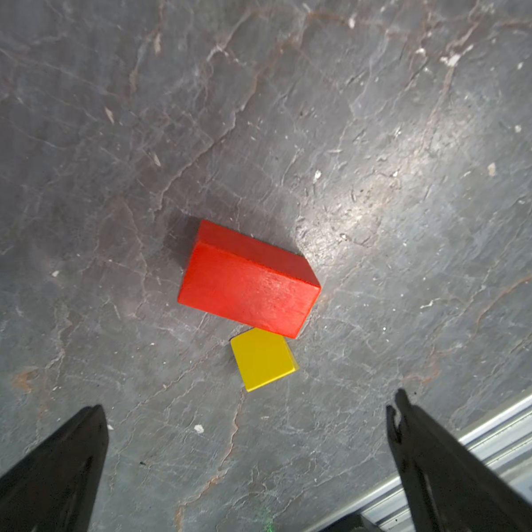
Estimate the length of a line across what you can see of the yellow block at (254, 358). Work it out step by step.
Physical size ~ 3.1 cm
Opposite edges: (237, 366), (287, 344)
Size in pixels = sqrt((287 - 237)**2 + (366 - 344)**2) = 55 px
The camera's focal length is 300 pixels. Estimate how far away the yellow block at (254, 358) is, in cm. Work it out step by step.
Depth = focal length * physical size / size in pixels = 300 * 3.1 / 55 = 16.9 cm
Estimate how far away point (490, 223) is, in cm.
15.8
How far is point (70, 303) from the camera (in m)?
0.159
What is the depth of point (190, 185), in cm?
13.9
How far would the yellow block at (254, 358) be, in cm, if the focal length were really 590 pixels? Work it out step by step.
Depth = focal length * physical size / size in pixels = 590 * 3.1 / 55 = 33.3 cm
